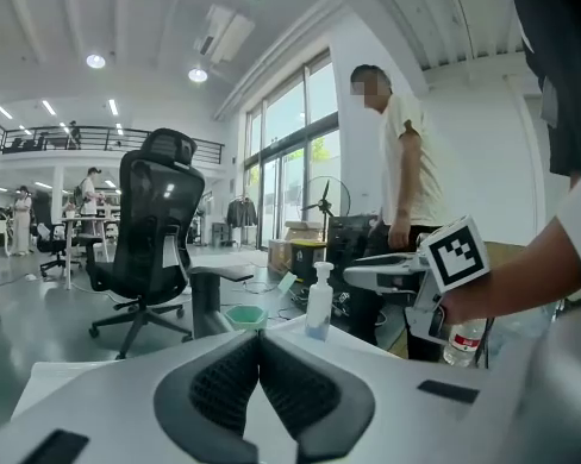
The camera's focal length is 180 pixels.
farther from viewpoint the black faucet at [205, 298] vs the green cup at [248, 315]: The green cup.
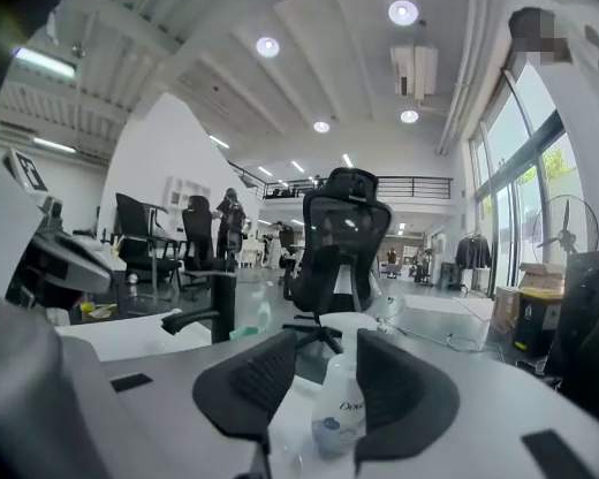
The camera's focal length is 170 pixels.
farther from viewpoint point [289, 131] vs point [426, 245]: Point [289, 131].
